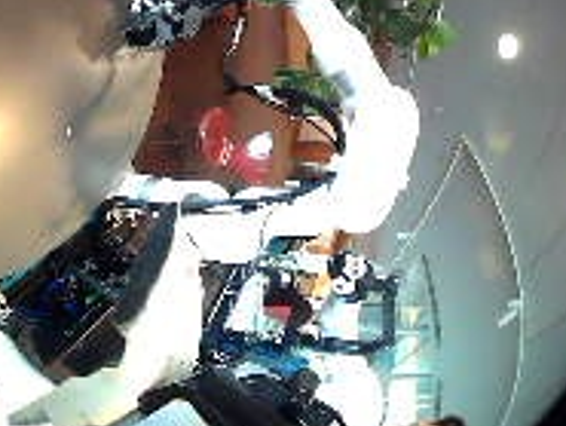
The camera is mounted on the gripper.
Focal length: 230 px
Compute the norm of the vector from pixel (90, 62) to pixel (71, 274). (Unit: m) Tell me briefly.
Between pixel (90, 62) and pixel (71, 274), the distance is 0.45 m.
which is deeper pixel (71, 274) or pixel (295, 84)
Tell me briefly.
Comparing pixel (71, 274) with pixel (295, 84), the object at greater depth is pixel (295, 84).
How far is pixel (90, 62) from me, looking through this camera? (Unit: m) Tell me briefly.
Along the camera's viewing axis, pixel (90, 62) is 0.27 m out.
Seen from the camera, which is farther off, pixel (71, 81) or pixel (298, 81)? Tell me briefly.
Comparing pixel (298, 81) and pixel (71, 81), the more distant object is pixel (298, 81).
Is pixel (218, 75) out past 1.6 m from the camera? Reply YES or NO.
YES
I need to know if pixel (148, 163) is closer than 0.6 m to the camera. Reply YES or NO.
NO
